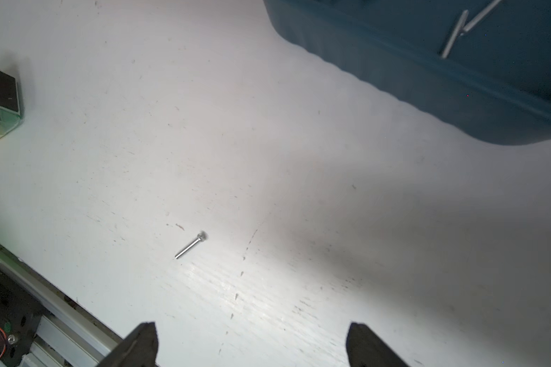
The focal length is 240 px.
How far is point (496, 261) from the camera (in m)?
0.155
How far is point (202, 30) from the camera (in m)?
0.227
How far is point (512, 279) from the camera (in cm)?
15.2
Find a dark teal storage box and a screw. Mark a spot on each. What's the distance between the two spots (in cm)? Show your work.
Dark teal storage box: at (504, 89), depth ≈ 10.9 cm
Screw: at (201, 237), depth ≈ 21.1 cm
Difference in the image plane ≈ 17.7 cm
Depth difference = 21.1 - 10.9 = 10.2 cm
Total distance = sqrt(difference in the image plane^2 + depth difference^2) = sqrt(17.7^2 + 10.2^2) = 20.4 cm
